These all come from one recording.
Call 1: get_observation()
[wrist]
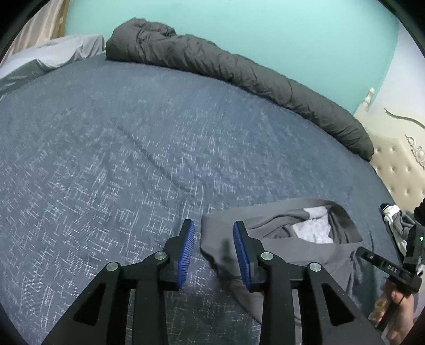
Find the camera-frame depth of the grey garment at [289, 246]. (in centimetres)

15.8 cm

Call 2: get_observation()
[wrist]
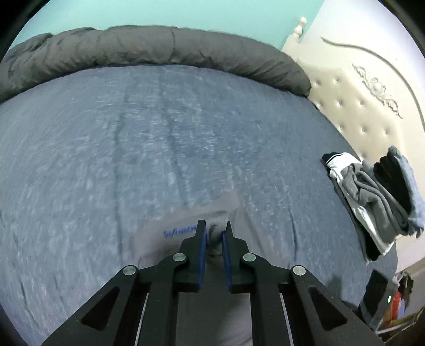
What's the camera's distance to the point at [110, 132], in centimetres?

27.2 cm

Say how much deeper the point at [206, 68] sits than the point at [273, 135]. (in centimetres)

10.3 cm

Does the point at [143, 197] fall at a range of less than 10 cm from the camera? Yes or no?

No

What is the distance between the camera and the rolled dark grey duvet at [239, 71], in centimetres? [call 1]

58.5 cm

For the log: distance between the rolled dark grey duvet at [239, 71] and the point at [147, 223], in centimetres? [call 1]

69.6 cm

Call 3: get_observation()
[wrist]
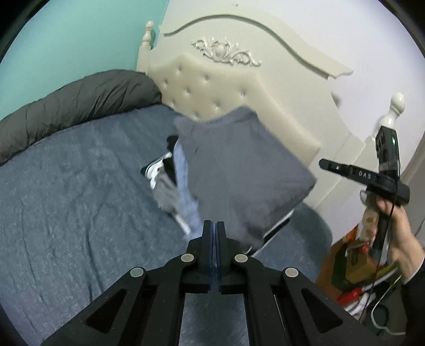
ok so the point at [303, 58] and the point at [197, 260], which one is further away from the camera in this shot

The point at [303, 58]

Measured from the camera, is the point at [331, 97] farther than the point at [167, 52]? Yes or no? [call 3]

No

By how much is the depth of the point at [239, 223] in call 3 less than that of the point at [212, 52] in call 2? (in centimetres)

34.3 cm

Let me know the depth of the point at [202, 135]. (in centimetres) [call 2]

34.9 cm

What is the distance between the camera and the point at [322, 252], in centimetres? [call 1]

16.0 cm

